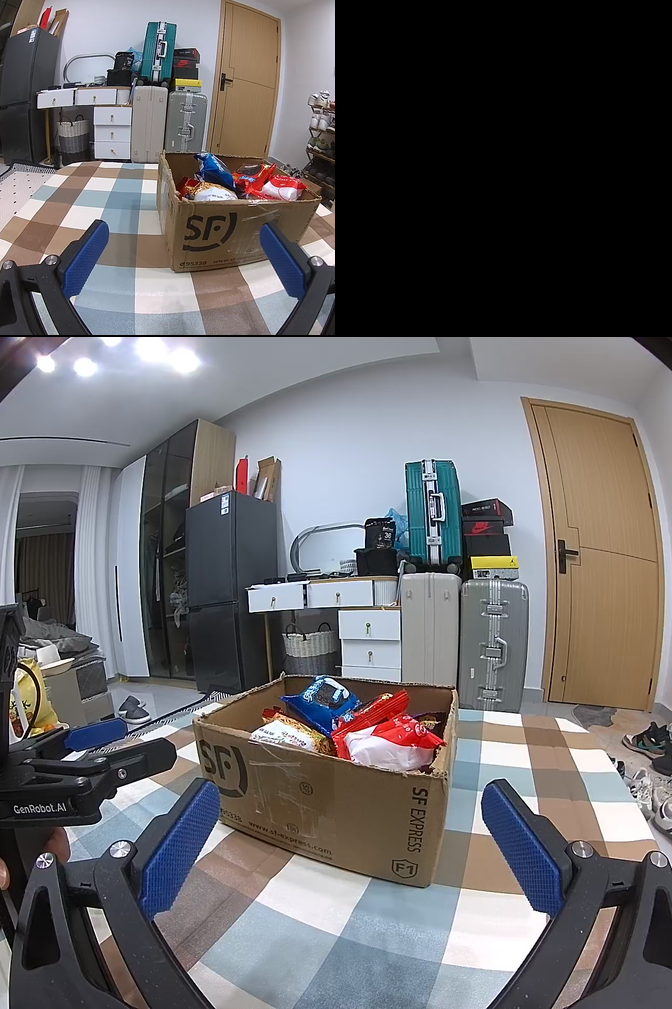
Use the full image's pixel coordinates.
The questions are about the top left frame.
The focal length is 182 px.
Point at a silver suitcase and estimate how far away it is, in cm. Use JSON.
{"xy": [187, 122], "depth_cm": 157.3}
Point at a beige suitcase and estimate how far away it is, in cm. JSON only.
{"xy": [149, 123], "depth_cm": 154.5}
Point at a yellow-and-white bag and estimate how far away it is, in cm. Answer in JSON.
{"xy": [213, 192], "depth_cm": 20.7}
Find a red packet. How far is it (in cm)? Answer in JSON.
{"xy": [253, 173], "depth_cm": 24.8}
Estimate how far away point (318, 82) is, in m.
1.45
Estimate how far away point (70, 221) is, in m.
0.25
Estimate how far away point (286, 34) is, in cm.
176.9
